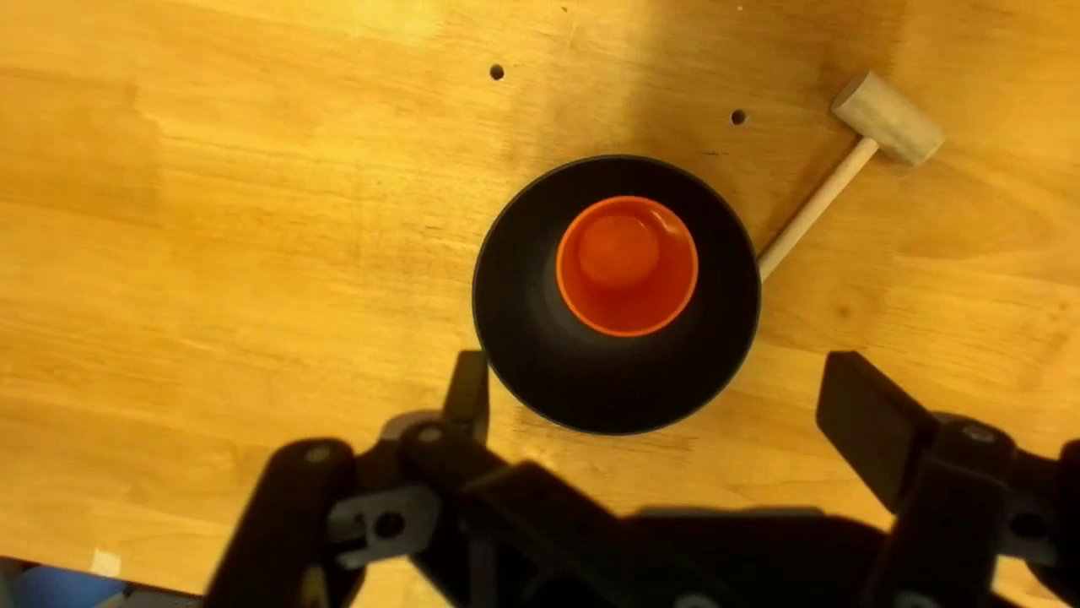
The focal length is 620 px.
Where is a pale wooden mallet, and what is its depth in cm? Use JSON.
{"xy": [890, 117], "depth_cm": 36.9}
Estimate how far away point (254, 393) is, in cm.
47.5
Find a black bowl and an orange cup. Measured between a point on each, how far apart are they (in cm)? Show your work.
Black bowl: at (590, 381), depth ≈ 43.0 cm
Orange cup: at (619, 253), depth ≈ 42.7 cm
Difference across the image ≈ 9.1 cm
Depth difference = 43.0 - 42.7 = 0.3 cm
Straight-line distance = √(difference across the image² + depth difference²) = √(9.1² + 0.3²) = 9.1 cm
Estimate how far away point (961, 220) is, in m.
0.408
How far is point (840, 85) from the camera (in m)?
0.395
